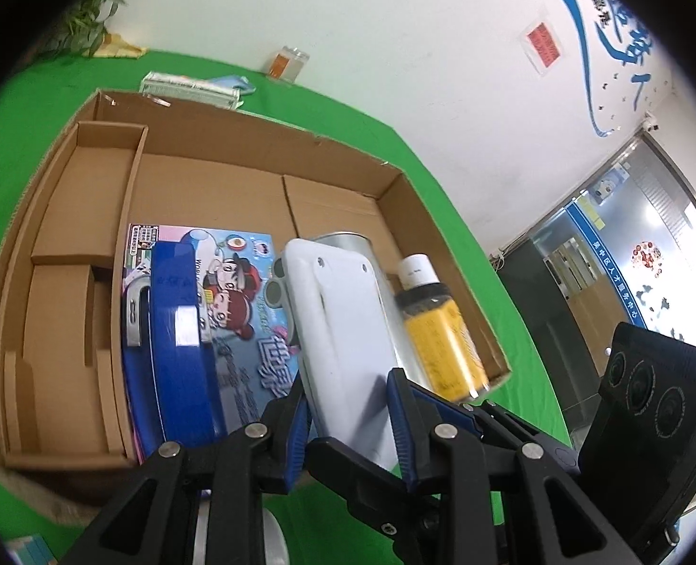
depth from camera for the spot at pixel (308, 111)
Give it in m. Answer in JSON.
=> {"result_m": 0.619}
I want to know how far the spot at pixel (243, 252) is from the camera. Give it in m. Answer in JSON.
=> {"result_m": 0.224}
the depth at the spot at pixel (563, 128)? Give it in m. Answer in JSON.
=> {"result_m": 1.133}
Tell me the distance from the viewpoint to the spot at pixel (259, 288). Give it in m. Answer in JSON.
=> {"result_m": 0.216}
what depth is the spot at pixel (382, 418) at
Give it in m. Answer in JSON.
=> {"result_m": 0.108}
